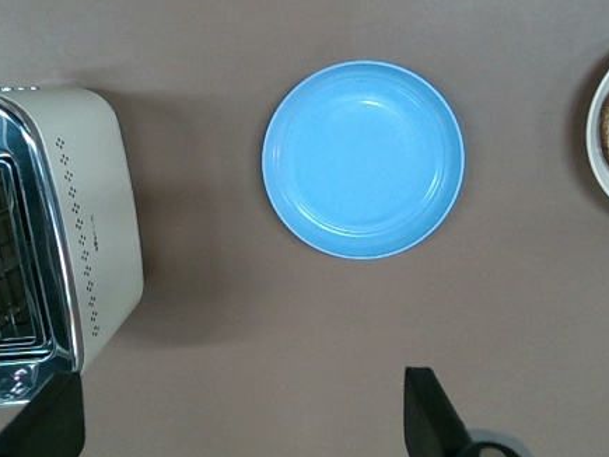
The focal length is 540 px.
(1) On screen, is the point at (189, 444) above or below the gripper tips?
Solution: below
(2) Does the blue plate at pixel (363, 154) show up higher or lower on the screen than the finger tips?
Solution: higher
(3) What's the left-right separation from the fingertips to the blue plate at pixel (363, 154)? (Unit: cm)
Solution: right 9.2
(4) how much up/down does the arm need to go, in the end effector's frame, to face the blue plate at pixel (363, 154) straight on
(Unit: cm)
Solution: up 4.8
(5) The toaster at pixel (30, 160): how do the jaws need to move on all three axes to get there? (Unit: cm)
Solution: left 17.3, up 5.2 and forward 23.4
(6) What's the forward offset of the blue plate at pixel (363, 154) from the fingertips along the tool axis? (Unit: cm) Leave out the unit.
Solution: 39.3
